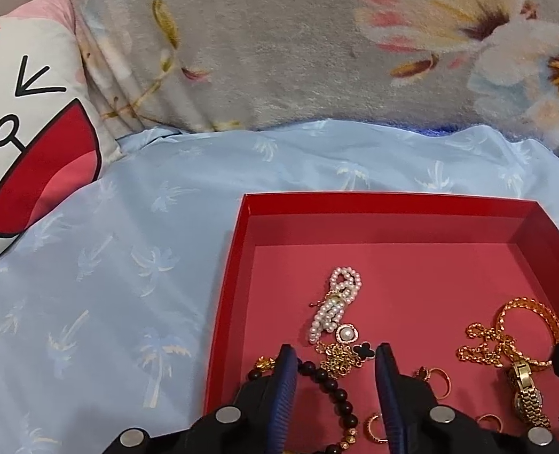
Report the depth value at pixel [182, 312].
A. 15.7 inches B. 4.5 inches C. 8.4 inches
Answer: C
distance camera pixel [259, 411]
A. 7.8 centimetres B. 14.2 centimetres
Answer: A
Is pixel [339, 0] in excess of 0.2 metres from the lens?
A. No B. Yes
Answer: B
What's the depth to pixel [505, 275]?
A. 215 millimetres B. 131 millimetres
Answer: A
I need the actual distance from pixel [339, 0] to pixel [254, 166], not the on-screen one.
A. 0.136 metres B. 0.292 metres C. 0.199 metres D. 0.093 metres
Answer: C
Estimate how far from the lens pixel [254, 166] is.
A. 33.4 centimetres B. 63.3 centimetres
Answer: A
